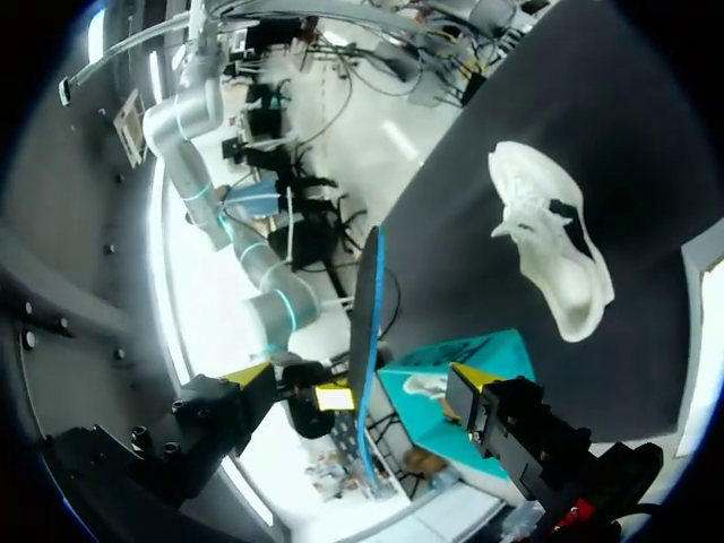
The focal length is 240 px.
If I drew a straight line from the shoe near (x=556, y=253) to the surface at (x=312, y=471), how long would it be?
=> 3.51 m
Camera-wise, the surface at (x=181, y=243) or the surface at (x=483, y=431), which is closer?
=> the surface at (x=483, y=431)
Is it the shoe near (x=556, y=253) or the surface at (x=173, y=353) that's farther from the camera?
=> the surface at (x=173, y=353)
